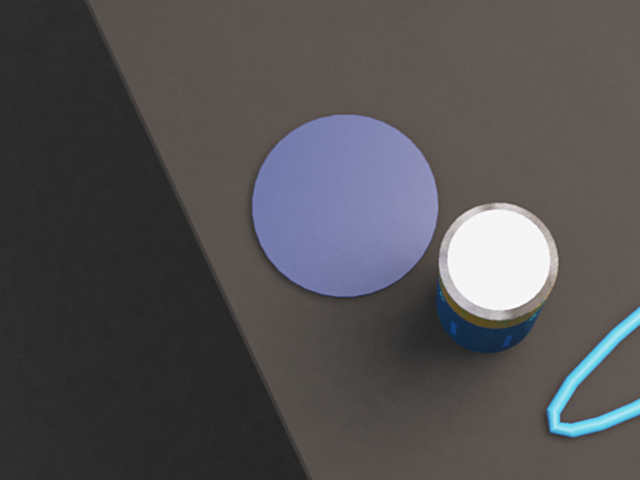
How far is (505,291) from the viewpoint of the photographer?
769 mm

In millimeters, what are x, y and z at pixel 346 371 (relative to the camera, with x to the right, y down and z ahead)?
(14, 68, 901)

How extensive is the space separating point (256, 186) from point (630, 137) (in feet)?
0.653

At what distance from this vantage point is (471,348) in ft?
2.907

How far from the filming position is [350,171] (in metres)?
0.916

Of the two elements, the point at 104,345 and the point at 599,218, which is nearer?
the point at 599,218

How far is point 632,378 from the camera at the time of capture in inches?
35.12

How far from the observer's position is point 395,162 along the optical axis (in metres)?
0.916

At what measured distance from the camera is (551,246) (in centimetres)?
77.4

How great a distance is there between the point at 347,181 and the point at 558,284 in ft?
0.403

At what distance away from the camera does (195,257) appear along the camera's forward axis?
5.148ft

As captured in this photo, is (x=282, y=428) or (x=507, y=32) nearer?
(x=507, y=32)

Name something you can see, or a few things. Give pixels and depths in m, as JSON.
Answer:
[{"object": "coaster", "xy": [345, 206], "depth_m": 0.913}]

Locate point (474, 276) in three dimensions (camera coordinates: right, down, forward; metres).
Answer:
(0.069, 0.016, 0.771)

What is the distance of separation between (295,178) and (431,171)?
72 mm

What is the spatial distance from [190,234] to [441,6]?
67.6cm

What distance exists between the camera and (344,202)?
35.96 inches

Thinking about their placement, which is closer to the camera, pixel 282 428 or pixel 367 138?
pixel 367 138
